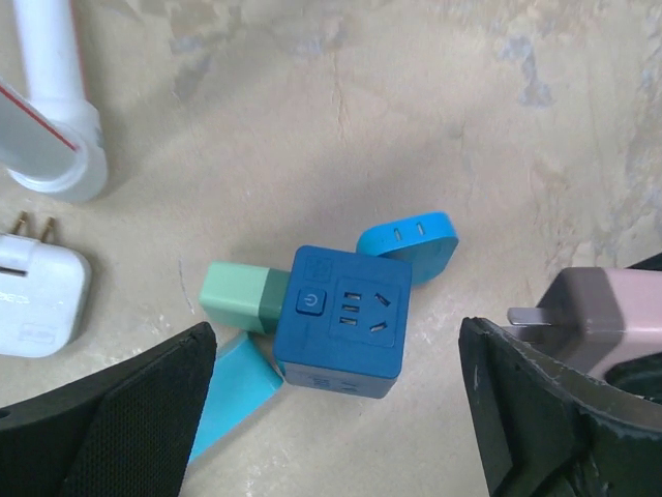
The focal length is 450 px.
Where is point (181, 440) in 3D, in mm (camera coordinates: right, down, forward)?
(-39, 51, 120)

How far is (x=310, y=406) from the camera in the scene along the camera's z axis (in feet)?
0.905

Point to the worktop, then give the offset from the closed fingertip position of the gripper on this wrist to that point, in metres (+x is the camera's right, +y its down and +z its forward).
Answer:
(501,125), offset (0.120, -0.115, 0.167)

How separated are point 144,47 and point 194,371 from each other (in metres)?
0.218

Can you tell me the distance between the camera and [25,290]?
23.1 centimetres

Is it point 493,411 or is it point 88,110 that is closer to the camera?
point 493,411

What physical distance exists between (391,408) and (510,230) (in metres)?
0.150

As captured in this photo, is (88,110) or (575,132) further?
(575,132)

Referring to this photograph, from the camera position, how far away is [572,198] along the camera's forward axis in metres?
0.324

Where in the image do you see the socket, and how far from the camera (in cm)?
[340, 321], 20.6 cm

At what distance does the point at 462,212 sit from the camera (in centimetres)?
30.5

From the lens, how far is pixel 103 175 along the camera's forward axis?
0.242 meters

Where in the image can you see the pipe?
(47, 114)

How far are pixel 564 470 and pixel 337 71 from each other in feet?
0.888

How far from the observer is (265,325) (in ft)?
0.767

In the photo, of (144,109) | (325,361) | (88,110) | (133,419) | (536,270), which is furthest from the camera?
(536,270)

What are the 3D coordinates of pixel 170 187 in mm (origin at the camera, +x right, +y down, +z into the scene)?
(-93, -35, 266)

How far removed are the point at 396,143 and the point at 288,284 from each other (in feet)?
0.451

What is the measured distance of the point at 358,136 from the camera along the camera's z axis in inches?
11.50

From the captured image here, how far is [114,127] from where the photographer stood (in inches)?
10.31
